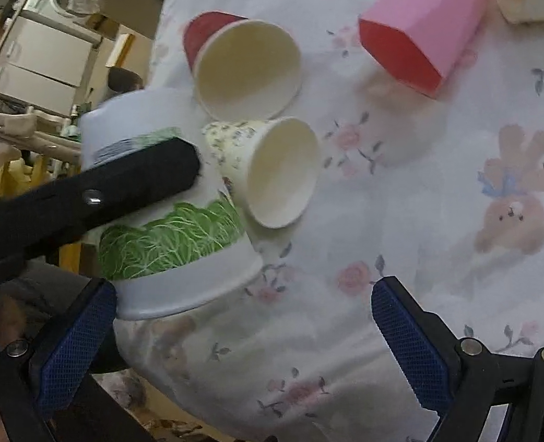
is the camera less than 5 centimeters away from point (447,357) nope
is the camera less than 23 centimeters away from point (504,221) yep
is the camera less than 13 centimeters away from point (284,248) nope
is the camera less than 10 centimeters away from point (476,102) nope
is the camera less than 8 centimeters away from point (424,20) nope
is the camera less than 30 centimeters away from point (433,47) yep
